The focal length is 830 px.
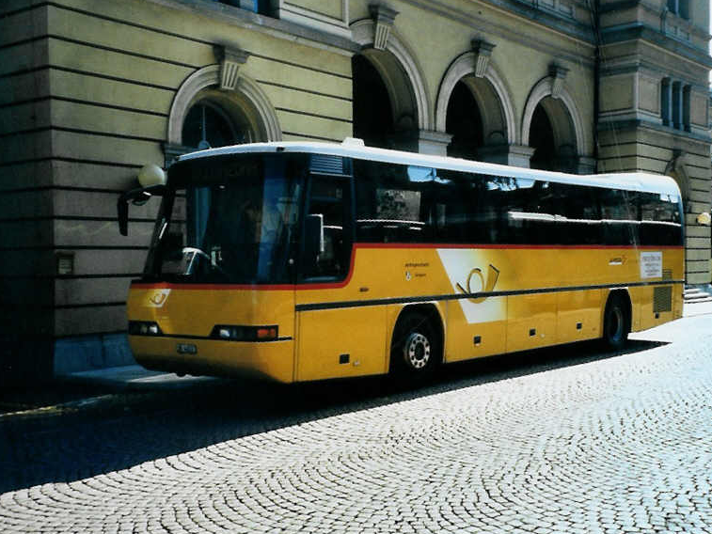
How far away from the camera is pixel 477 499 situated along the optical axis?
230 inches

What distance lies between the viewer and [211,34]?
15063mm

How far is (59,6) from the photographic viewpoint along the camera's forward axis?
1292 centimetres

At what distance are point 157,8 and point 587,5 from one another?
58.3 ft

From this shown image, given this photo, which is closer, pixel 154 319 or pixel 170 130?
pixel 154 319

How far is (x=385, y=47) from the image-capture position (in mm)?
19337

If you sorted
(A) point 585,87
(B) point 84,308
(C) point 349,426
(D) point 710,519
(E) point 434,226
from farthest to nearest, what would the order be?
(A) point 585,87 > (B) point 84,308 > (E) point 434,226 > (C) point 349,426 > (D) point 710,519

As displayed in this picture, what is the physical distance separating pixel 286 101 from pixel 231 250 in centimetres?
794

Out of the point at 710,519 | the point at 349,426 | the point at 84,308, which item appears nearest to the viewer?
the point at 710,519

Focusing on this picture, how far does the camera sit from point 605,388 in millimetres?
10666

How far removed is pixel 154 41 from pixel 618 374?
30.6 feet

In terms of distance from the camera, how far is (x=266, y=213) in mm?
9247

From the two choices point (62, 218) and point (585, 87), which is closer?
point (62, 218)

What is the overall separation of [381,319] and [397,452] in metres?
3.21

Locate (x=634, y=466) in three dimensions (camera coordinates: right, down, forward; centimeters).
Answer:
(226, 162, 670)

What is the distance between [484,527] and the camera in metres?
5.23

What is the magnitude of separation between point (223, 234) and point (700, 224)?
2724 centimetres

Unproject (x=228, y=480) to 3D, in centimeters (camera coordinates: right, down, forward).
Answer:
(-101, 169, 654)

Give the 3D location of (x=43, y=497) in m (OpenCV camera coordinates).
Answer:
(-2.33, 1.72, 6.18)

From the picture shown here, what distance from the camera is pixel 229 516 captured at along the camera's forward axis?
5.61m

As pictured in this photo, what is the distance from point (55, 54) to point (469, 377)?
8.06m

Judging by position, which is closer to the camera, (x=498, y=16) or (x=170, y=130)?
(x=170, y=130)

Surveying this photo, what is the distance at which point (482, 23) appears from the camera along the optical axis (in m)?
22.4
